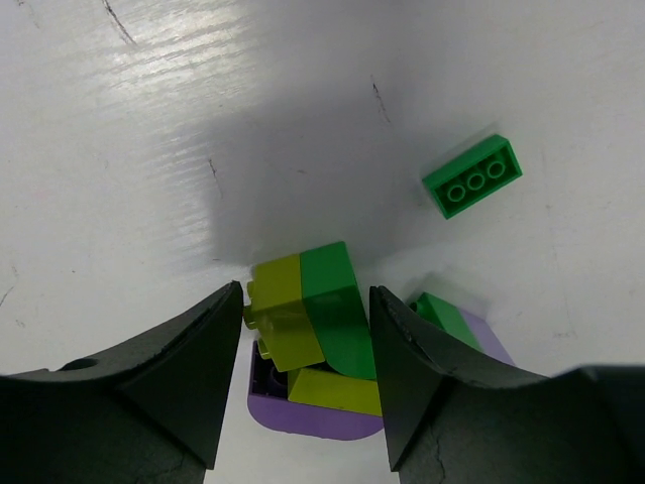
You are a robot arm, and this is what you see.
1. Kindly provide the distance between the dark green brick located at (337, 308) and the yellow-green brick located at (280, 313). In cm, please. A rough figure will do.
2
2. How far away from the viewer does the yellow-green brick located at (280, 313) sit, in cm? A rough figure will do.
14
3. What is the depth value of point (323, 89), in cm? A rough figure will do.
13
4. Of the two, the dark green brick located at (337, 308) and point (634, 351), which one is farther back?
point (634, 351)
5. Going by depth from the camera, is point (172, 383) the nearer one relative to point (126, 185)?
Yes
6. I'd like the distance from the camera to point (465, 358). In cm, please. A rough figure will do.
8
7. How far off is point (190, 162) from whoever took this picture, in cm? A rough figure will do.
14
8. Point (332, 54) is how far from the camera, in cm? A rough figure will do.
13
